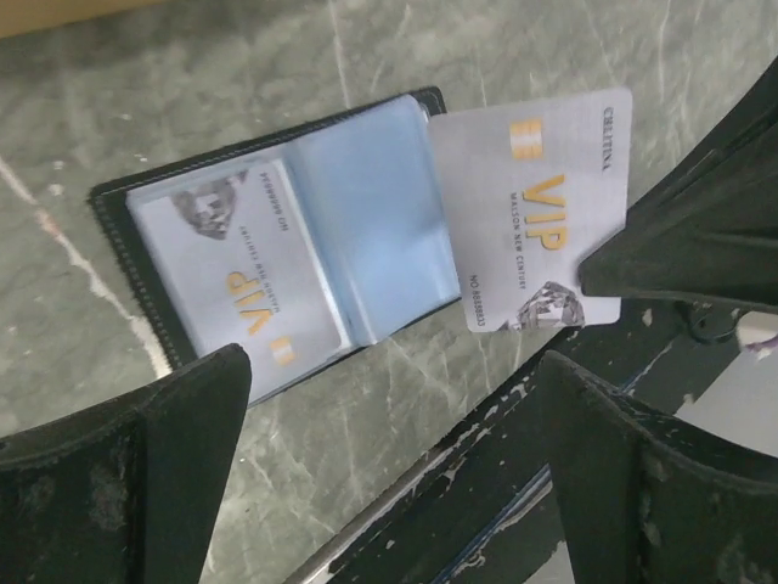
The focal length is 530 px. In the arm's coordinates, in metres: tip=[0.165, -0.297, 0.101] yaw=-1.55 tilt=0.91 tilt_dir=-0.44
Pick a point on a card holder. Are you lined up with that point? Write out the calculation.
Card holder: at (355, 157)
Where the gripper would land, going straight down: (297, 317)
Gap right in the image: about 0.024 m
Gap up in the image: about 0.069 m
Image right, in the arm's axes = (cos(yaw), sin(yaw)) = (cos(-1.55), sin(-1.55)) = (0.021, -1.000)
Image up, in the arm's axes = (-sin(yaw), cos(yaw)) = (1.000, 0.021)
Move = gap right * image right + gap up * image up = 0.024 * (0.021, -1.000) + 0.069 * (1.000, 0.021) = (0.070, -0.023) m
Goal = tip + move = (0.165, -0.297) + (0.070, -0.023) = (0.235, -0.320) m
Distance to move = sqrt(0.070^2 + (-0.023)^2) = 0.074 m
Lined up (within 0.02 m)? 0.074 >= 0.02, so no
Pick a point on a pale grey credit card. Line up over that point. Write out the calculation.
Pale grey credit card: at (530, 157)
Where the gripper would land, going straight down: (297, 317)
Gap right in the image: about 0.036 m
Gap up in the image: about 0.056 m
Image right, in the arm's axes = (cos(yaw), sin(yaw)) = (cos(-1.55), sin(-1.55)) = (0.021, -1.000)
Image up, in the arm's axes = (-sin(yaw), cos(yaw)) = (1.000, 0.021)
Move = gap right * image right + gap up * image up = 0.036 * (0.021, -1.000) + 0.056 * (1.000, 0.021) = (0.057, -0.035) m
Goal = tip + move = (0.165, -0.297) + (0.057, -0.035) = (0.222, -0.332) m
Distance to move = sqrt(0.057^2 + (-0.035)^2) = 0.067 m
Lined up before moving (within 0.02 m)? 0.067 >= 0.02, so no
